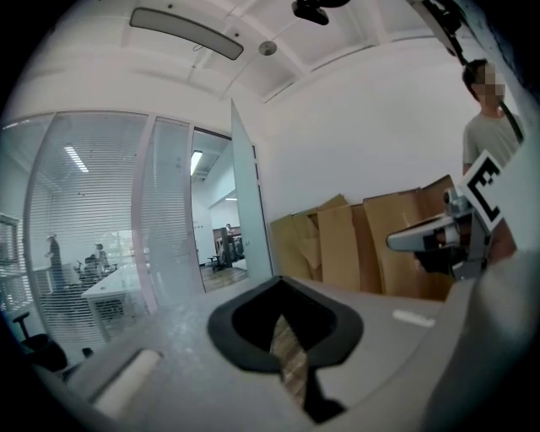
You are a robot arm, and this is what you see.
Q1. i need the depth for the point at <193, 199>
[centimetres] Leave out the unit.
A1. 105.2

Q2. From where the camera sits, does the point at <269, 240> lie nearer than the point at <185, 178>?
A2. No

Q3. Can you tell how far the point at <294, 110> is from the camera (centimetres)? Leave out the unit.
A3. 154.6

Q4. Check which of the point at <334, 122> and the point at <349, 240> is farther from the camera.
A4. point at <334, 122>

